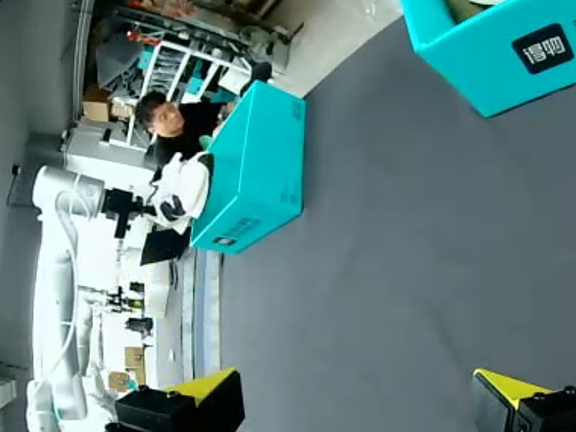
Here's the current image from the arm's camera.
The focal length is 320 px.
Question: Point column 175, row 206 is how far from the camera? Answer in a sentence.
Answer: Seen from the camera, point column 175, row 206 lies at a depth of 68.1 cm.

Question: If you measured from the camera, how much farther would point column 272, row 412 be than point column 333, row 318? Answer in a sentence.
Answer: Subtracting the depth of point column 333, row 318 from that of point column 272, row 412 gives 11.2 cm.

Question: What distance is point column 157, row 347 from the camera at? Answer in a sentence.
Answer: The distance from the camera to point column 157, row 347 is 224.5 cm.

Question: How far does point column 275, row 321 lie from the point of view of this shot? Answer in a sentence.
Answer: The z-distance from the camera to point column 275, row 321 is 64.6 cm.

Question: Would you say point column 405, row 295 sits under 90 cm away from the camera?
Answer: Yes

Question: So how far away from us is point column 338, row 119 in this picture? Answer in a sentence.
Answer: The camera depth at point column 338, row 119 is 60.6 cm.

